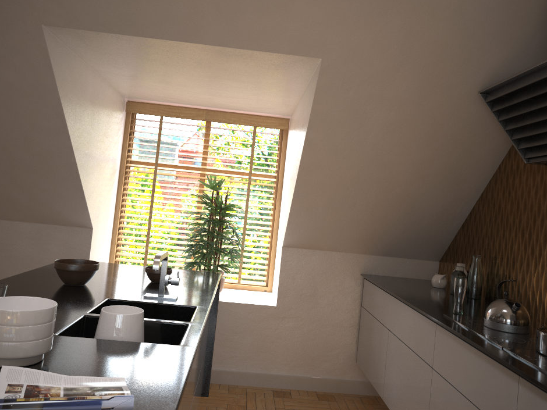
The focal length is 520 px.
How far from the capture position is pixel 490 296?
10.6ft

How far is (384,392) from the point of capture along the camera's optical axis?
3.25 meters

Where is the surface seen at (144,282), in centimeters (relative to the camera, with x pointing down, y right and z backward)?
(41, -69, -277)

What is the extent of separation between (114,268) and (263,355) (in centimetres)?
148

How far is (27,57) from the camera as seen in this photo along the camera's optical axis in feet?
9.10

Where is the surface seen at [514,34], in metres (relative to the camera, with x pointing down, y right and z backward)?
(-0.86, 1.21, -2.54)

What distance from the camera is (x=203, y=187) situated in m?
4.67

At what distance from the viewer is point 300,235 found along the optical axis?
12.9 ft

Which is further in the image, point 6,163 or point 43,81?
point 6,163

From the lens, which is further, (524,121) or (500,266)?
(500,266)

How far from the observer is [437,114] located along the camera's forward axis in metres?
2.95

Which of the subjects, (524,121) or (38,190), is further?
(38,190)

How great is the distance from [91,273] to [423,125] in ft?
6.58

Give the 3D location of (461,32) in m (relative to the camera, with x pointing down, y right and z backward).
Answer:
(-0.87, 0.94, -2.54)

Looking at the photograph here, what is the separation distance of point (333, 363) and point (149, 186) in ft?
7.18

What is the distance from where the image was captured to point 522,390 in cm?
174

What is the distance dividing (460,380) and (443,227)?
1728 mm

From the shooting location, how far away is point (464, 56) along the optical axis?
104 inches

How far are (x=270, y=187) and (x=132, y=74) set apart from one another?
1.69 m

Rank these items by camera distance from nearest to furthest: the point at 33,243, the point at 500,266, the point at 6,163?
the point at 500,266 < the point at 6,163 < the point at 33,243

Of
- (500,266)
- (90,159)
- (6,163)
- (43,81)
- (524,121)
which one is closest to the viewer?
(524,121)

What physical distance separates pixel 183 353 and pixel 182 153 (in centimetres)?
314

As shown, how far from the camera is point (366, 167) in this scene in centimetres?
332
